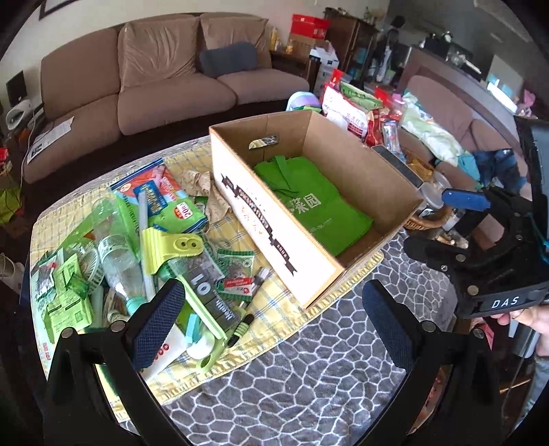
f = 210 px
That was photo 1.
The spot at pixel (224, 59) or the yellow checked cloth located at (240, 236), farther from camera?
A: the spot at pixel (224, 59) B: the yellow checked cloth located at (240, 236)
A
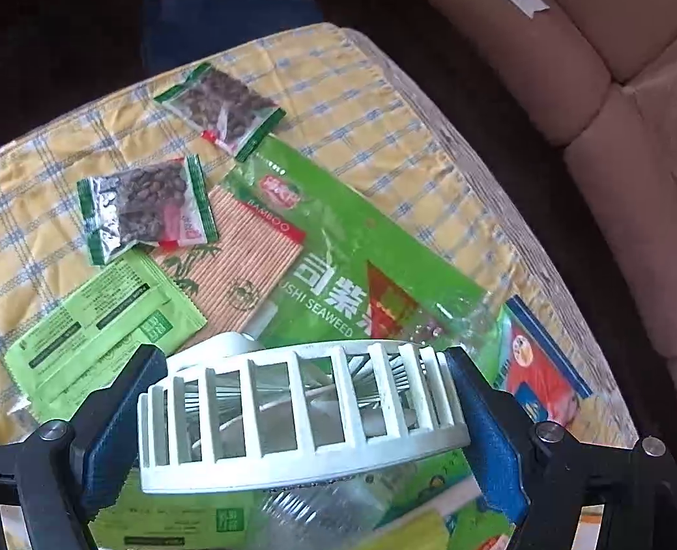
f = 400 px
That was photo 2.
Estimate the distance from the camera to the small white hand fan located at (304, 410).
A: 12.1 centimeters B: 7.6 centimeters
B
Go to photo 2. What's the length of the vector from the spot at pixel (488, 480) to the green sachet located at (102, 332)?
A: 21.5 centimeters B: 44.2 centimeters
A
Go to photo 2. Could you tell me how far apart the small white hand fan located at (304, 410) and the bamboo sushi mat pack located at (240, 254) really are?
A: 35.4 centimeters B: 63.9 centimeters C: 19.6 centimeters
C
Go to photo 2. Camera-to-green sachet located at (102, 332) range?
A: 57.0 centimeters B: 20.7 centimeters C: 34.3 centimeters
B
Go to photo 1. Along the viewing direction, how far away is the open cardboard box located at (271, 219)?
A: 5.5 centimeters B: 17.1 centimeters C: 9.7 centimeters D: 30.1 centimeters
D
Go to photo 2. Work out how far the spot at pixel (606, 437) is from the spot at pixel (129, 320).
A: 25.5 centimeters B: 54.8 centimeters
B
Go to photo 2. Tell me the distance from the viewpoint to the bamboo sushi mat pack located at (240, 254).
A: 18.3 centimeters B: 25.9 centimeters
B
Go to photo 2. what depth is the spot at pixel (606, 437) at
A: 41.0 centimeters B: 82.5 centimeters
A
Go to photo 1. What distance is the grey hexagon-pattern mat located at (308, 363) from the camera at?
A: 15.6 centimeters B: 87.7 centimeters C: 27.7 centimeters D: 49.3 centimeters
C
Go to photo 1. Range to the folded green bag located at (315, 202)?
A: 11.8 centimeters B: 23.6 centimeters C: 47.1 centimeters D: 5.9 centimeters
C
